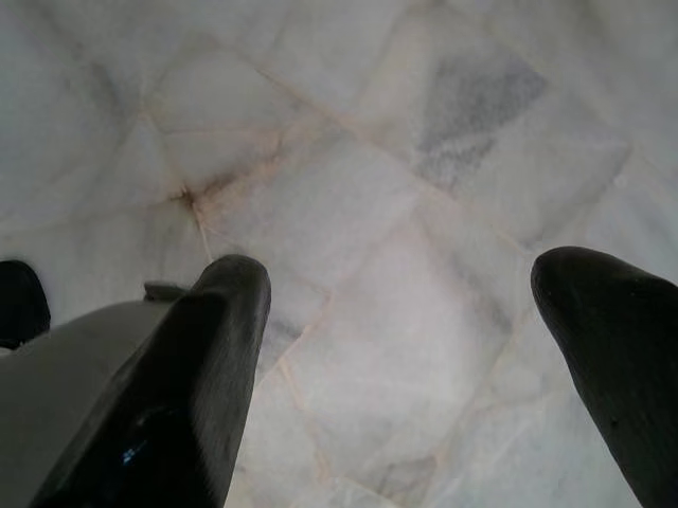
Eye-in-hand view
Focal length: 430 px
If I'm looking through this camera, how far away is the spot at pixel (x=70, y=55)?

Roughly 23.3in.

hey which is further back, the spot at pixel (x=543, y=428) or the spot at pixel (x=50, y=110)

The spot at pixel (x=543, y=428).

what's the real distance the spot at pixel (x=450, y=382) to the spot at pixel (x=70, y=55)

Roughly 28.8in.

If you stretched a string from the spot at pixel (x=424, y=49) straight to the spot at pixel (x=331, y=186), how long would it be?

Roughly 10.2in.

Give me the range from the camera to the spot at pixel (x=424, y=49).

Roughly 26.0in.

